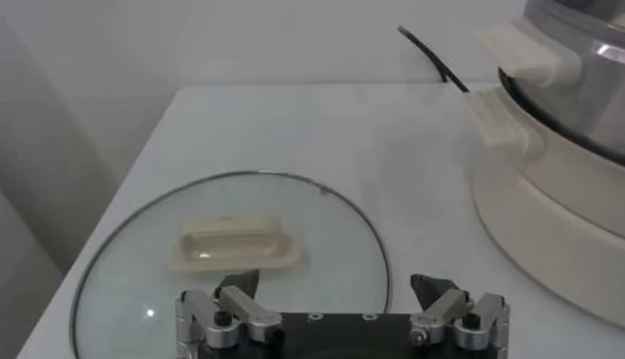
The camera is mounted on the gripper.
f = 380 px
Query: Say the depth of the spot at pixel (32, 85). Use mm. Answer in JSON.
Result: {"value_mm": 629}
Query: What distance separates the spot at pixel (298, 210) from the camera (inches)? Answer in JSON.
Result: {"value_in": 16.2}
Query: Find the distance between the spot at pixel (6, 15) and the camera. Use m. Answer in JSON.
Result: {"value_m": 0.562}
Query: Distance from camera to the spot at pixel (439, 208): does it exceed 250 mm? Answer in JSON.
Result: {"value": true}
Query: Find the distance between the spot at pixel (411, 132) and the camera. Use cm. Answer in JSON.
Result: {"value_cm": 53.5}
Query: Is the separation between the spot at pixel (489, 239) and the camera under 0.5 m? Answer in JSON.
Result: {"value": true}
